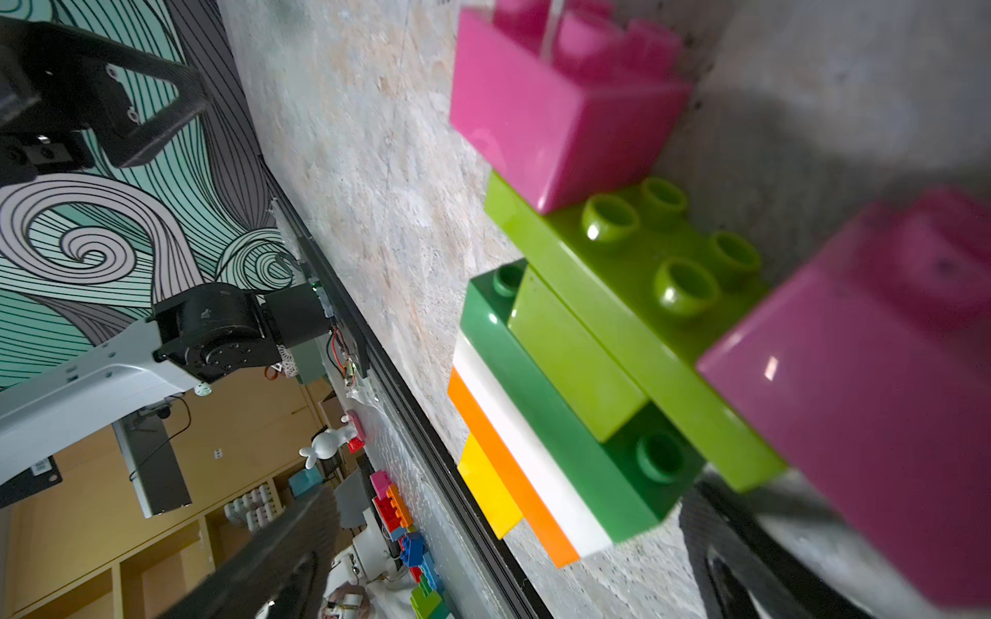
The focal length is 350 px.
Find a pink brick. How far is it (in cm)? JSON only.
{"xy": [569, 99], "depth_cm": 5.1}
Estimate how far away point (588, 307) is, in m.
0.061
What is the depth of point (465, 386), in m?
0.112
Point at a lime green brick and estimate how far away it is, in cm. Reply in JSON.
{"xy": [658, 287], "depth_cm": 5.4}
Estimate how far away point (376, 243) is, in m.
0.237
